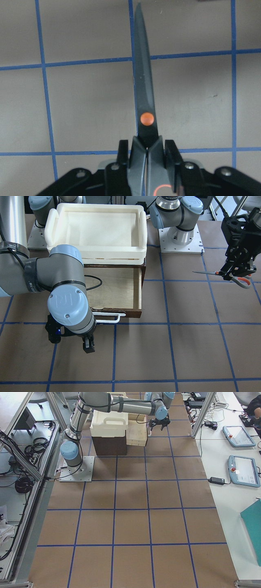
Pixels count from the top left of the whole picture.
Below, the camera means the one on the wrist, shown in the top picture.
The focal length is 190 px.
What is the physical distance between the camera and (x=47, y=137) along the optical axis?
1.688 feet

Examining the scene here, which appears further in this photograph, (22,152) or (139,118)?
(22,152)

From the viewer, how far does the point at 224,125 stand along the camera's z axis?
18.39 inches

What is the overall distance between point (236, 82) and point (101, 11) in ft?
1.230

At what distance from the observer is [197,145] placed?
1.563 feet

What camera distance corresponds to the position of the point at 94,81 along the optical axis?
490 mm

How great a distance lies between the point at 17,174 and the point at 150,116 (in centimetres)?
55.3

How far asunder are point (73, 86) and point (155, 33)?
25.0cm

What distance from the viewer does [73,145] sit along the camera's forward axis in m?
0.508

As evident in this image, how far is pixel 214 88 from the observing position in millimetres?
463

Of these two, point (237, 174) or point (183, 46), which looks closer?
point (237, 174)

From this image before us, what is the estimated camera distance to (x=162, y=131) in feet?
1.580

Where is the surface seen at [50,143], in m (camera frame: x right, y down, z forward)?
(-0.224, 0.127, 0.515)

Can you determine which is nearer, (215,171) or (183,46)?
(215,171)

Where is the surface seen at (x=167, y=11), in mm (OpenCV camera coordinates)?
(86, -211, 460)

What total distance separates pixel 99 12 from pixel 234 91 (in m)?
0.387

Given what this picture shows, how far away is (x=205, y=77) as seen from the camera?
463 mm

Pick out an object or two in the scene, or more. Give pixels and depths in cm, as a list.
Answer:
- scissors (143, 89): 14.3 cm
